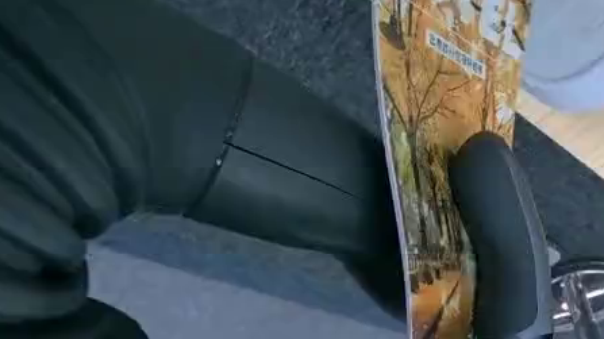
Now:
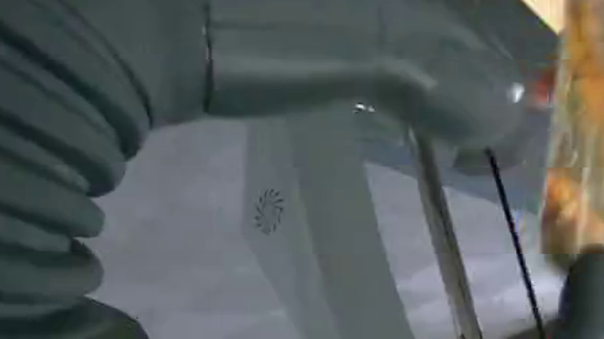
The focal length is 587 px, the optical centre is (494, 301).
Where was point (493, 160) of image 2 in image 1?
out of view
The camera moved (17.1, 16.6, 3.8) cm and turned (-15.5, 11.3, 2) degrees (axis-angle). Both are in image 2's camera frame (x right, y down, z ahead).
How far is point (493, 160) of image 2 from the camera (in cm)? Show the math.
In image 1: out of view, so can't triangulate
Depth by eye ≈ 238.2 cm
